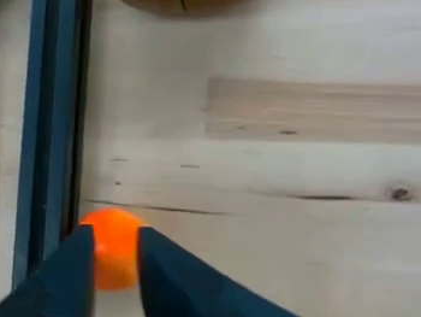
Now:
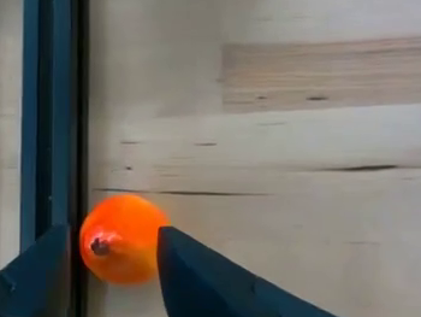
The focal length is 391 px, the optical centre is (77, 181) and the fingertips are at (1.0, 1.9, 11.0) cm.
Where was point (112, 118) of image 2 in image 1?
[105, 137]
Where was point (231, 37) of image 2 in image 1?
[218, 71]
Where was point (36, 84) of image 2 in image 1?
[38, 102]
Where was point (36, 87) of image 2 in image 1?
[38, 104]
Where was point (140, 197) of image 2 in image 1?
[126, 210]
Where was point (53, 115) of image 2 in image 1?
[52, 131]
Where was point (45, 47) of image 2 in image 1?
[48, 67]
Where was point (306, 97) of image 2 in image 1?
[279, 130]
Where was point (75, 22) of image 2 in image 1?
[77, 46]
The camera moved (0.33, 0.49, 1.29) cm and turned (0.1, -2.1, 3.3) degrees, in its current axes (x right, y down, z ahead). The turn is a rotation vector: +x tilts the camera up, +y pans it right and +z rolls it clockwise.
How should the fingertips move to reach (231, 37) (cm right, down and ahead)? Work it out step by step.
Match in image 1: (218, 71)
Lens distortion: small
Corrected for the turn = (218, 71) rotated by (-0.1, 2.1, -3.3) degrees = (228, 62)
Shift in y = 62 − 37 = 25 px
Pixels from centre = 62 − 181 = -119 px
Depth = (focal length × move down − pixels from centre × move ahead) / shift = (391 × 0.49 − (-119) × 1.29) / 25 = (191.59 − (-153.51)) / 25 = 345.1 / 25 = 13.8 cm
Right of the camera = (x − centre x) × depth / focal length = (231 − 77) × 13.8 / 391 = 5.4 cm
Down from the camera = (y − centre y) × depth / focal length = (37 − 181) × 13.8 / 391 = -5.1 cm
Offset = (right, down, depth) − fingertips = (5.4, -5.1, 13.8) − (1.0, 1.9, 11.0) = (4.4, -7.0, 2.8) cm
Would the fingertips close on that exact spot? no
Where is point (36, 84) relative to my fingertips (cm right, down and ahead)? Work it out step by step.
Match in image 1: (38, 102)
Lens distortion: small
Corrected for the turn = (38, 102) rotated by (-0.1, 2.1, -3.3) degrees = (48, 105)
Shift in y = 105 − 84 = 21 px
Pixels from centre = 105 − 181 = -76 px
Depth = (focal length × move down − pixels from centre × move ahead) / shift = (391 × 0.49 − (-76) × 1.29) / 21 = (191.59 − (-98.04)) / 21 = 289.63 / 21 = 13.8 cm
Right of the camera = (x − centre x) × depth / focal length = (36 − 77) × 13.8 / 391 = -1.4 cm
Down from the camera = (y − centre y) × depth / focal length = (84 − 181) × 13.8 / 391 = -3.4 cm
Offset = (right, down, depth) − fingertips = (-1.4, -3.4, 13.8) − (1.0, 1.9, 11.0) = (-2.4, -5.3, 2.8) cm
Would the fingertips close on that exact spot? no
